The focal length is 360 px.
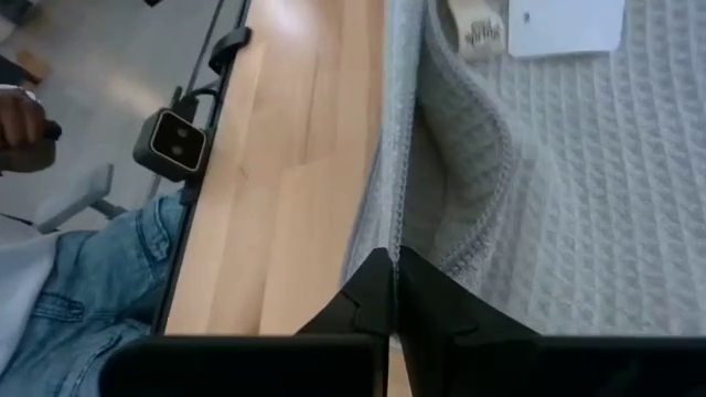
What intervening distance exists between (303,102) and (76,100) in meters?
3.994

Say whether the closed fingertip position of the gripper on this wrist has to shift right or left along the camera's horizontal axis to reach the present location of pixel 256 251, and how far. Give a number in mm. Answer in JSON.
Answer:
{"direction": "left", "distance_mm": 78}

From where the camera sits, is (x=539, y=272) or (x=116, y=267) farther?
(x=116, y=267)

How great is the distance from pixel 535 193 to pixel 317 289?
4.98 inches

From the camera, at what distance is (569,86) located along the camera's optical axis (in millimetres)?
181

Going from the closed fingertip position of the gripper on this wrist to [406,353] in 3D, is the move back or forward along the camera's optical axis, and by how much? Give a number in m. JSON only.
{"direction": "back", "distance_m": 0.021}

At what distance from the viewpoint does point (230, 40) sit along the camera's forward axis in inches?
15.46

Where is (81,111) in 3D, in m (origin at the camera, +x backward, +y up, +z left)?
(-3.089, 0.768, 2.399)

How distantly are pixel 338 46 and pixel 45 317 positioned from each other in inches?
30.67

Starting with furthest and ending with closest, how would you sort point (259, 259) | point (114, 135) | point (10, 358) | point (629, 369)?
point (114, 135) → point (10, 358) → point (259, 259) → point (629, 369)

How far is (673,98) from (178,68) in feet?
9.357

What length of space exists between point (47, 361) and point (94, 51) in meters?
4.127

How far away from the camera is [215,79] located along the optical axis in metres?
0.385

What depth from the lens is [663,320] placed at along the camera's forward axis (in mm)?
133

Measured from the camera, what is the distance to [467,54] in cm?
20.3

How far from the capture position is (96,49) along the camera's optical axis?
3638mm

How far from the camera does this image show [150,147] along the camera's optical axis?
11.15 inches

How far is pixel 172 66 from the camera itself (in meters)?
2.550

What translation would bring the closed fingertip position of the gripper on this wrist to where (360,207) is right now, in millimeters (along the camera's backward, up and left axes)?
(-106, 14, 8)

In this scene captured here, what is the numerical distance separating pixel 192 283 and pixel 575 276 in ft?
0.798

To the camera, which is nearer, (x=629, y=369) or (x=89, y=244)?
(x=629, y=369)

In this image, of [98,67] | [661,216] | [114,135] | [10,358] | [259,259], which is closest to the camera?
[661,216]

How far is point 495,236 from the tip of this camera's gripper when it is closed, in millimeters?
77

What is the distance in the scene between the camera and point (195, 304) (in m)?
0.252

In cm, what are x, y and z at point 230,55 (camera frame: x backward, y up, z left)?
(-39.1, 15.9, 13.8)

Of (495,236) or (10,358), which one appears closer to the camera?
(495,236)

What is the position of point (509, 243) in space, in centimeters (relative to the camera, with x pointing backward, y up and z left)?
(-16.3, -2.0, -7.0)
